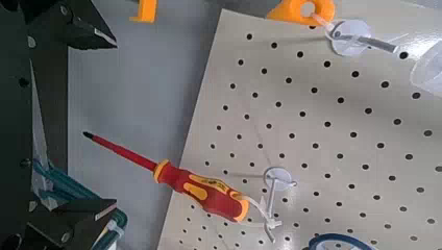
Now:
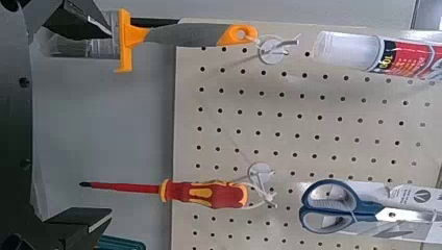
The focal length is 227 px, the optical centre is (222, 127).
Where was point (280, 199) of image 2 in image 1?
[290, 215]
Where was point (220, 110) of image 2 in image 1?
[255, 95]
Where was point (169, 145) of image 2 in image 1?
[191, 111]
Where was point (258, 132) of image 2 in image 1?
[291, 135]
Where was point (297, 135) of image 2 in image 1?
[340, 156]
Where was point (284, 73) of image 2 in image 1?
[355, 73]
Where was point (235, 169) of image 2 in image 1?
[251, 164]
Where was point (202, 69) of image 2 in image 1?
[249, 36]
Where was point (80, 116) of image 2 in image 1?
[110, 52]
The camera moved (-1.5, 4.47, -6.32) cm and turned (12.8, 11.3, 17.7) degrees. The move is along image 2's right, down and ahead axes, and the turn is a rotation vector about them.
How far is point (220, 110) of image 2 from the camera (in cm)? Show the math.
Same point in image 1: (255, 95)
Lens distortion: small
With the camera's turn undone = (255, 95) rotated by (-12.8, -11.3, -17.7) degrees = (207, 144)
Shift in y = 144 - 110 = 34 px
Pixels from centre = 144 - 127 = 17 px
Depth = (focal length * move down - pixels from centre * move ahead) / shift = (227 * 4.47 - 17 * (-6.32)) / 34 = (1014.69 - (-107.44)) / 34 = 1122.13 / 34 = 33.0 cm
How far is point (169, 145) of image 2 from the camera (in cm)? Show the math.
Same point in image 1: (191, 111)
Lens distortion: small
With the camera's turn undone = (191, 111) rotated by (-12.8, -11.3, -17.7) degrees = (148, 180)
Shift in y = 180 - 145 = 35 px
Pixels from centre = 180 - 127 = 53 px
Depth = (focal length * move down - pixels from centre * move ahead) / shift = (227 * 4.47 - 53 * (-6.32)) / 35 = (1014.69 - (-334.96)) / 35 = 1349.65 / 35 = 38.6 cm
